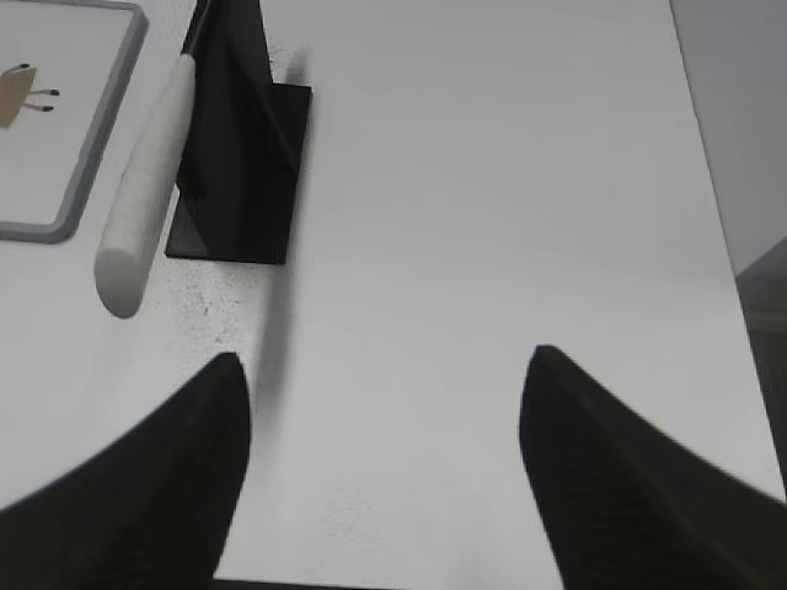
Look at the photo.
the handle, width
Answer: Approximately 0.020 metres.
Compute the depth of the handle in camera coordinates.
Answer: About 0.237 metres from the camera.
